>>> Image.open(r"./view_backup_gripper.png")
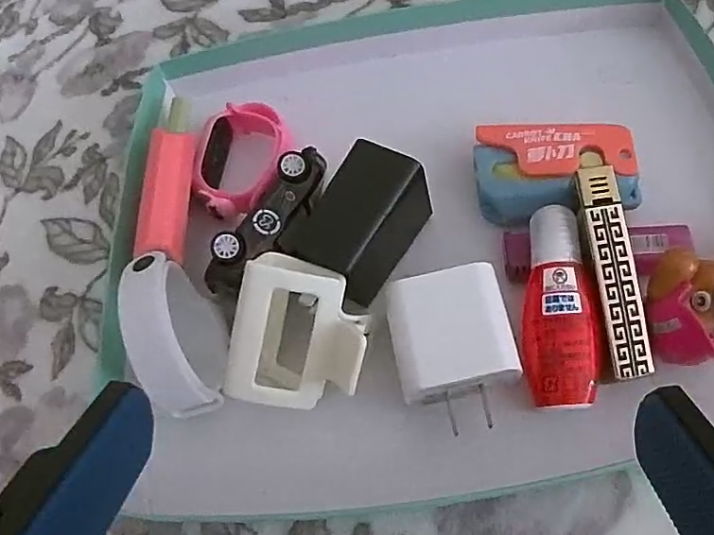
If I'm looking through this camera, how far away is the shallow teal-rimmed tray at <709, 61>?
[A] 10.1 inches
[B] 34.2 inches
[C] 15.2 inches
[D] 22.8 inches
A
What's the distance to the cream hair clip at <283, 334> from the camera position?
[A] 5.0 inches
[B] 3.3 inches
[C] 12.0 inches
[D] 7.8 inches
D
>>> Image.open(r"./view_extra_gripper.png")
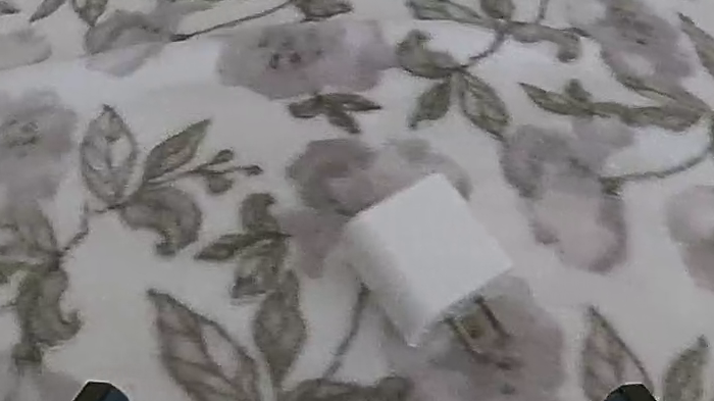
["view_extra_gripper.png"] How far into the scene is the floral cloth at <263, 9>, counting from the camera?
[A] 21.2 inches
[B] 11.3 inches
B
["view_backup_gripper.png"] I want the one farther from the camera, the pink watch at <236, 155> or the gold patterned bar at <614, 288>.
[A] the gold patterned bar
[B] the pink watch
B
